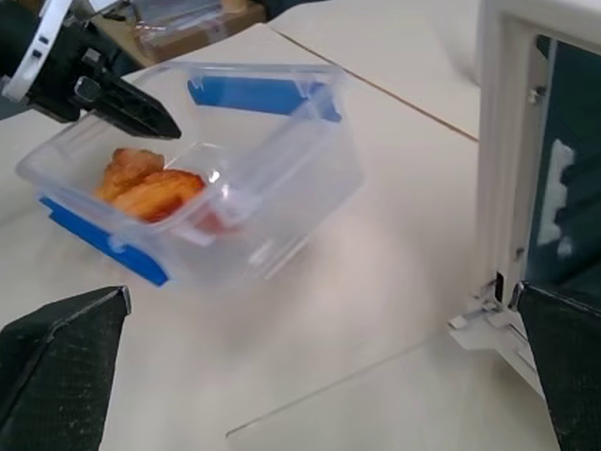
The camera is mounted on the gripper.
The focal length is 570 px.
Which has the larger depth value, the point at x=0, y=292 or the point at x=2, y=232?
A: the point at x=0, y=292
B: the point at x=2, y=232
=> B: the point at x=2, y=232
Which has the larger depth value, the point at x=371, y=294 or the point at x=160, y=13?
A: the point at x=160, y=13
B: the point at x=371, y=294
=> A: the point at x=160, y=13
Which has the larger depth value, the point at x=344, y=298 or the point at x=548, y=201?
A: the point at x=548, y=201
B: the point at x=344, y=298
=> B: the point at x=344, y=298
